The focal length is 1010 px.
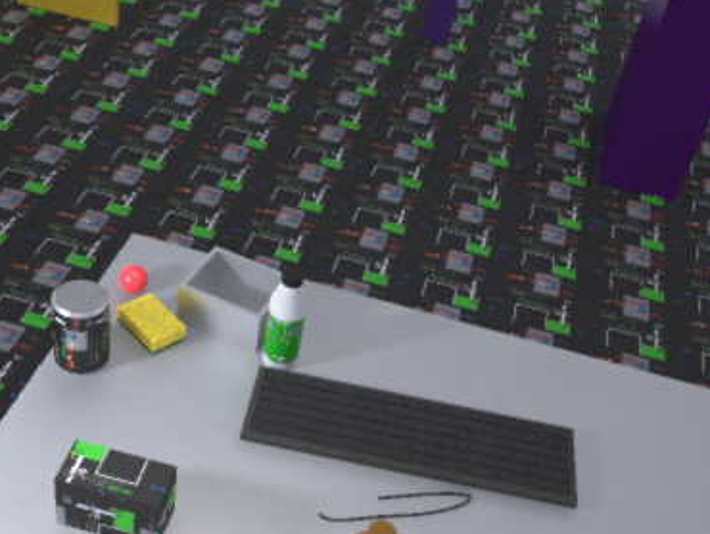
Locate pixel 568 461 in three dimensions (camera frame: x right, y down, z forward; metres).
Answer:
(0.277, 0.255, 1.323)

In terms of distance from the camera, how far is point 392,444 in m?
1.30

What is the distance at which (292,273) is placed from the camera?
4.312 ft

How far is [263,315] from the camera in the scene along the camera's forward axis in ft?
4.53

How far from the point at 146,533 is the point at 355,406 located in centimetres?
34.3

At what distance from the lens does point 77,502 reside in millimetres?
1110

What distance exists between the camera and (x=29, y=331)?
2693 millimetres

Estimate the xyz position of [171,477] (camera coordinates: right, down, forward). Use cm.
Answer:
(-20.7, 23.8, 112.1)

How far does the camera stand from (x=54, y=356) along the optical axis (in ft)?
4.37

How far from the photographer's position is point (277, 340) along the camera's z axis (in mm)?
1358

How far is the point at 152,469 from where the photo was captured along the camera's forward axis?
1125 mm

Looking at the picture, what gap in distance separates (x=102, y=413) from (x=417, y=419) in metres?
0.41

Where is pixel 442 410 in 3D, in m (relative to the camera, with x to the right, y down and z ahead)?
(0.117, 0.195, 1.364)

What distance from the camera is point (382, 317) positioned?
1.51 metres
